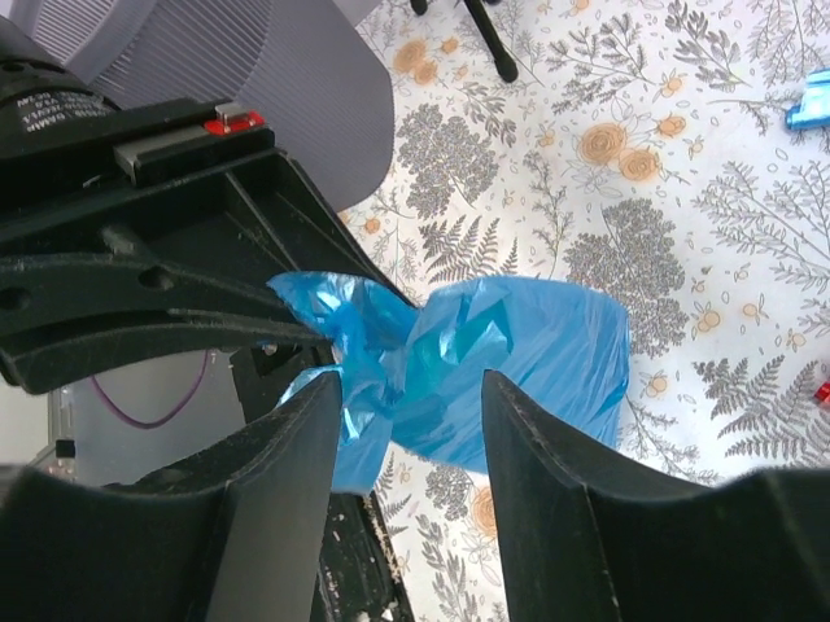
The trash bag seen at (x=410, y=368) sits 0.008 m from the gripper's fingertips.
